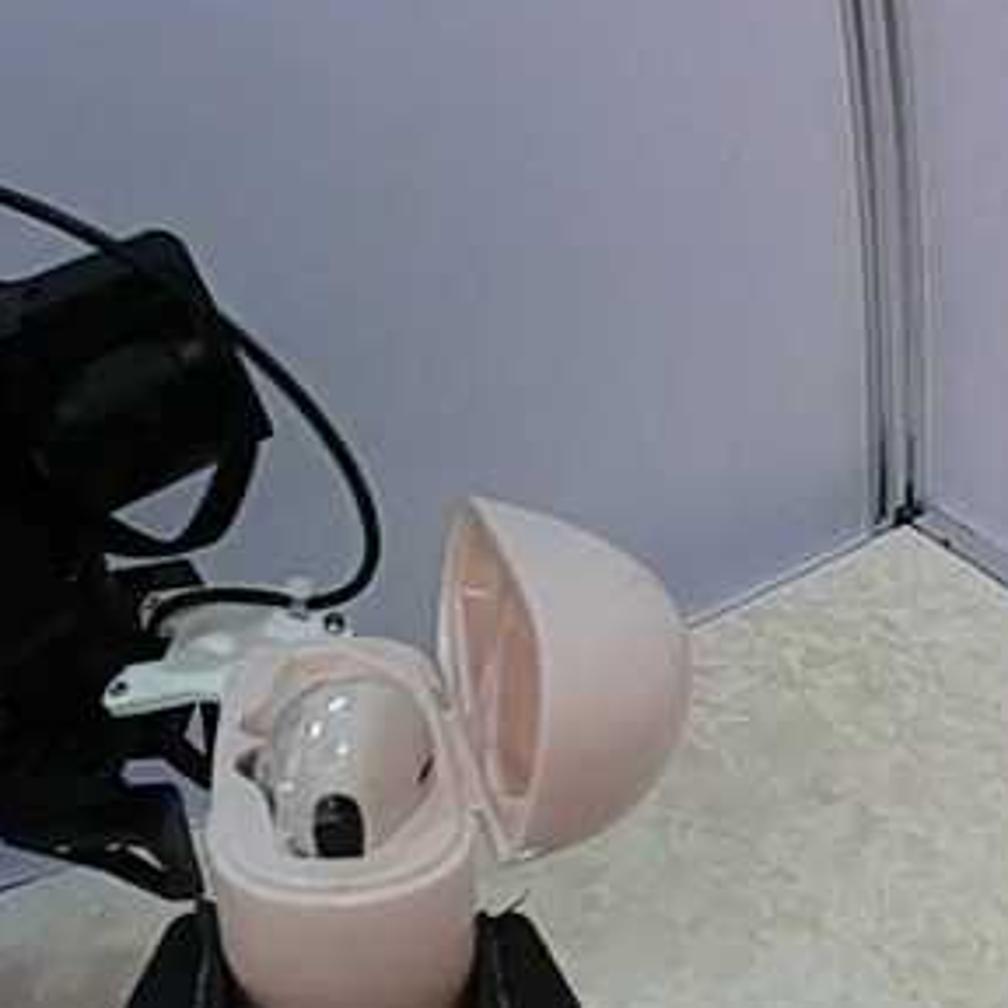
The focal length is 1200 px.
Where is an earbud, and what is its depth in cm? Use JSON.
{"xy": [348, 757], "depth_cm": 8.5}
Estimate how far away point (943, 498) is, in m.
0.762
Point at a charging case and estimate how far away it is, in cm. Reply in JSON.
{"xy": [551, 698], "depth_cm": 8.0}
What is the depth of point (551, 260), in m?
0.667
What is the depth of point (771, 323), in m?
0.727
